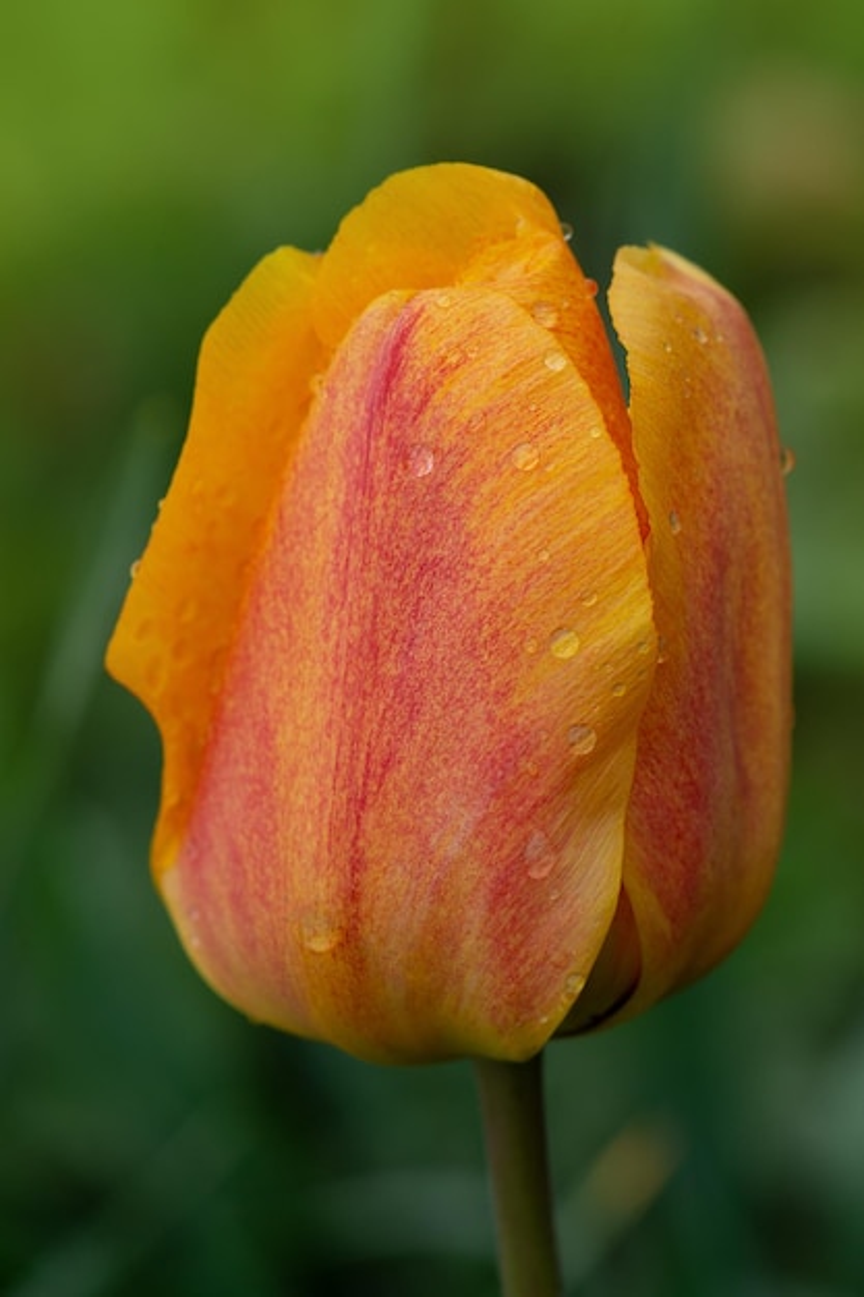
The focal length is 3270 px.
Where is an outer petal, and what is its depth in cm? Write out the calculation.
Location: (425, 701)
Opposite edges: (369, 1055), (487, 297)
Apparent size = √((487 - 369)² + (1055 - 297)²) = 767 px
Actual size ≈ 5.5 cm
Distance = focal length · actual size / apparent size = 3270 · 5.5 / 767 = 23.4 cm
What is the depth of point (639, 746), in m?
0.239
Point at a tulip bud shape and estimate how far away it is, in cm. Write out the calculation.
Location: (469, 630)
Opposite edges: (438, 1053), (494, 177)
Apparent size = √((494 - 438)² + (1053 - 177)²) = 878 px
Actual size ≈ 6.5 cm
Distance = focal length · actual size / apparent size = 3270 · 6.5 / 878 = 24.2 cm
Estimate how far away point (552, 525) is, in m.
0.230
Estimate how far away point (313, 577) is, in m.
0.243
